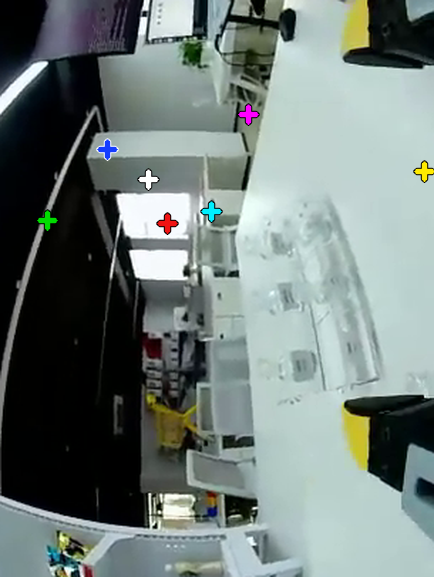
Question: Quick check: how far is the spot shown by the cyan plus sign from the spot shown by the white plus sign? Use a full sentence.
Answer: A string stretched from the spot shown by the cyan plus sign to the spot shown by the white plus sign would measure 5.9 ft.

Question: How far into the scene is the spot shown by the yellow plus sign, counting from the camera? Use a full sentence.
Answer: From the lens, the spot shown by the yellow plus sign is about 0.9 ft away.

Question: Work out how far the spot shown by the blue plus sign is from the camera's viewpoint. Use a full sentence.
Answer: In camera coordinates, the spot shown by the blue plus sign has a depth of 13.2 ft.

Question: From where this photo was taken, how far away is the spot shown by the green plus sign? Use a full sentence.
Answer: The camera is separated from the spot shown by the green plus sign by 10.5 ft.

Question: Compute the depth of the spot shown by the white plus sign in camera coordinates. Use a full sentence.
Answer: The photo places the spot shown by the white plus sign at a depth of 14.5 ft.

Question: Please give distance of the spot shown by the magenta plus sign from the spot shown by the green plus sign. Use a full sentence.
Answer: The distance separating the spot shown by the magenta plus sign and the spot shown by the green plus sign is roughly 10.6 ft.

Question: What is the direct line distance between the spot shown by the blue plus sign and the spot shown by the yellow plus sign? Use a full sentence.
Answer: Going straight from the spot shown by the blue plus sign to the spot shown by the yellow plus sign covers 15.3 ft.

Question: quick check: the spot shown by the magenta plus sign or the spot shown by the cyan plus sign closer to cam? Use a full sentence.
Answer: Looking at the spot shown by the magenta plus sign and the spot shown by the cyan plus sign, the camera sits closer to the spot shown by the cyan plus sign.

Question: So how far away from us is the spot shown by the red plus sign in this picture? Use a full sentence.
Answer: Seen from the camera, the spot shown by the red plus sign lies at a depth of 19.1 ft.

